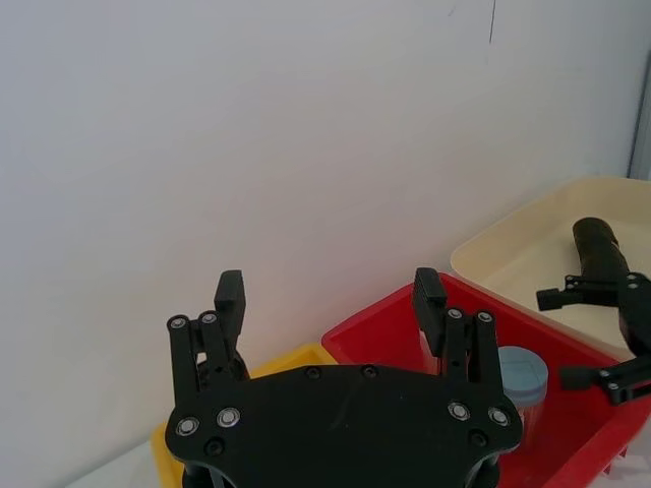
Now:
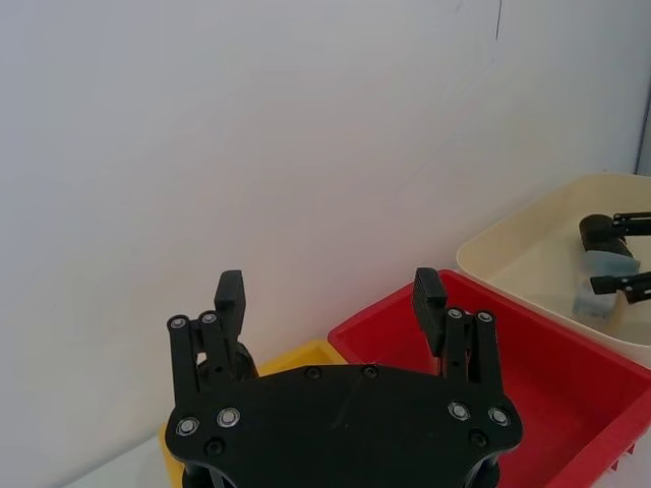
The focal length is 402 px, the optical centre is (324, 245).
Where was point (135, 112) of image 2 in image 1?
[128, 114]
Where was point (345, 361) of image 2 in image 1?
[340, 363]
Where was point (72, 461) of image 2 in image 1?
[63, 466]
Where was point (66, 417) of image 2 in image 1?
[57, 422]
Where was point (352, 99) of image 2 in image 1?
[346, 101]
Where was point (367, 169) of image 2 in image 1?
[361, 171]
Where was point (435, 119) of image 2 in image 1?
[430, 122]
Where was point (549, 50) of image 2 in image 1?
[543, 54]
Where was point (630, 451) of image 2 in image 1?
[622, 455]
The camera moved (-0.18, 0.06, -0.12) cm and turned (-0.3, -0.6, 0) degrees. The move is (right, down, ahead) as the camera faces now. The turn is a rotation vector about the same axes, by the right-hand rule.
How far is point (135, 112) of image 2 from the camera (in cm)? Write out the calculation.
In image 1: (128, 114)
Lens distortion: small
With the camera's turn undone = (128, 114) rotated by (0.3, 0.6, 0) degrees = (133, 112)
Shift in x = 133 - 135 = -2 px, too small to triangulate
Estimated depth ≈ 31.4 cm
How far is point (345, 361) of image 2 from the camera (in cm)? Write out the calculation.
In image 1: (340, 363)
Lens distortion: small
With the camera's turn undone = (340, 363) rotated by (0.3, 0.6, 0) degrees = (344, 361)
Shift in x = 344 - 345 = -1 px, too small to triangulate
Estimated depth ≈ 39.8 cm
